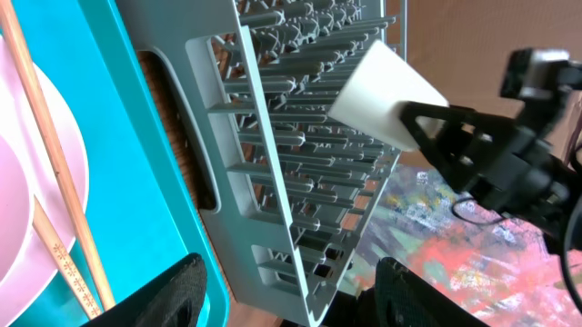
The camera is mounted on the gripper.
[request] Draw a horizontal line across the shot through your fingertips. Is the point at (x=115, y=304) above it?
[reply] no
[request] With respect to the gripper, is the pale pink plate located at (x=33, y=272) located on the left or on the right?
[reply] left
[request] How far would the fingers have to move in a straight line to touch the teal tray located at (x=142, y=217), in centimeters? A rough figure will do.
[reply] about 19 cm
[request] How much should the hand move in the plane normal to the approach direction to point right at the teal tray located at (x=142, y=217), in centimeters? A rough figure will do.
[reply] left 12 cm, down 7 cm
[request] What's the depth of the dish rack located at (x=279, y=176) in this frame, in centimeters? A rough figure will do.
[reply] about 23 cm
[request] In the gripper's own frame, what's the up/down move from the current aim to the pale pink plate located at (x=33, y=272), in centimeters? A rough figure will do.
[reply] down 6 cm
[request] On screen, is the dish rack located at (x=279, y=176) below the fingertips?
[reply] no
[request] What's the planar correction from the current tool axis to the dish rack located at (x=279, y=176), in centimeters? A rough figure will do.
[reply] left 1 cm, down 4 cm
